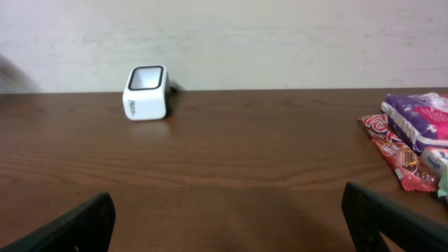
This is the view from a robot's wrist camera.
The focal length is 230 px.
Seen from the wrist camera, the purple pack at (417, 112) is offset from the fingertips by thirty centimetres to the right.
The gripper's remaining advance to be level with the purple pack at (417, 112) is twenty-six centimetres.
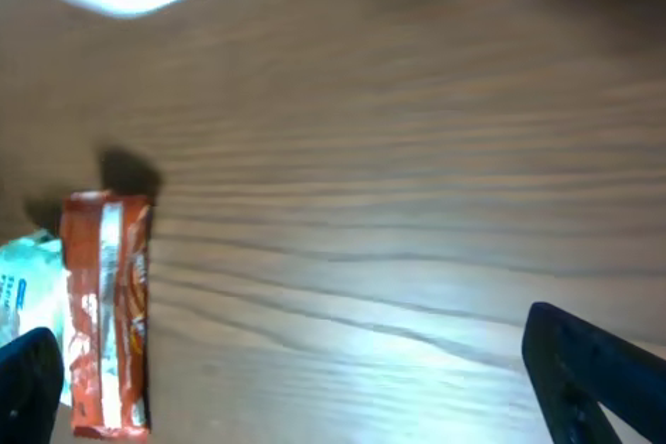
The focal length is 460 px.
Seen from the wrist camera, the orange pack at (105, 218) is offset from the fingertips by nine centimetres to the left.
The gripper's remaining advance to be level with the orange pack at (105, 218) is fourteen centimetres.
